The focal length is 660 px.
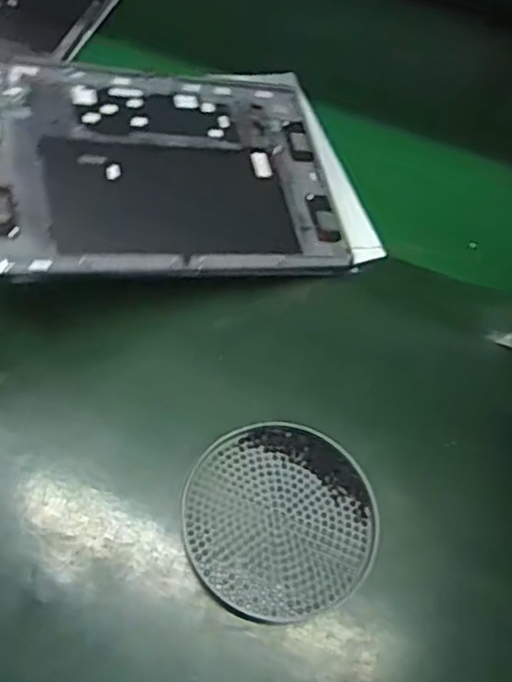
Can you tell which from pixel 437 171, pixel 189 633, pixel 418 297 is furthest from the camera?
pixel 437 171

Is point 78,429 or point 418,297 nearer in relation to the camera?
point 78,429

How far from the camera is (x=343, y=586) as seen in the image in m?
0.386

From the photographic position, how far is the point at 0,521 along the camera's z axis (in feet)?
1.266

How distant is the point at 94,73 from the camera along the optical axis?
0.464 m

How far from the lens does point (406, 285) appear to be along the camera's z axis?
48.0 cm

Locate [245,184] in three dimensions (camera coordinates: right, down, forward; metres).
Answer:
(-0.010, -0.113, 0.482)

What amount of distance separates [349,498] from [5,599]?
21.3cm

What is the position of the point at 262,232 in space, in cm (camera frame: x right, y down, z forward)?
(0.2, -7.7, 47.1)

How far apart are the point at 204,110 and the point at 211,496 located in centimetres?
28.6

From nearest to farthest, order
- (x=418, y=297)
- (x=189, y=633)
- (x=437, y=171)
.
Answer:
(x=189, y=633), (x=418, y=297), (x=437, y=171)

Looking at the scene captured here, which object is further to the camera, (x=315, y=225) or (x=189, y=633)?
(x=315, y=225)

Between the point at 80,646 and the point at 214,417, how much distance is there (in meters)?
0.168

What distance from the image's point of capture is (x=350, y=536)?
0.398m

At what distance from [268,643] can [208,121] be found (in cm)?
35.7

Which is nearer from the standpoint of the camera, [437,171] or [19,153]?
[19,153]

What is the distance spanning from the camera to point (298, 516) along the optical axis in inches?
15.76

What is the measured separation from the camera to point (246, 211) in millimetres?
473

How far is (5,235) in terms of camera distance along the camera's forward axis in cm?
37.5

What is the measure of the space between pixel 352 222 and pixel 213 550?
0.840 feet

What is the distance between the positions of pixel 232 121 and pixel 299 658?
1.214 ft

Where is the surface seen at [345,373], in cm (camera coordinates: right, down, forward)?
(6.1, 2.4, 47.8)

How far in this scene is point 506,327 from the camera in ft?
1.565
